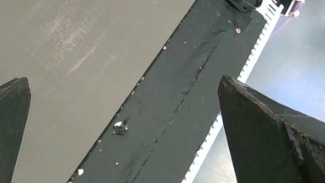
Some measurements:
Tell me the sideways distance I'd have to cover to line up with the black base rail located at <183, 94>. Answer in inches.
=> right by 3.2 in
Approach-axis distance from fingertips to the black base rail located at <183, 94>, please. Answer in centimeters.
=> roughly 14.6 cm
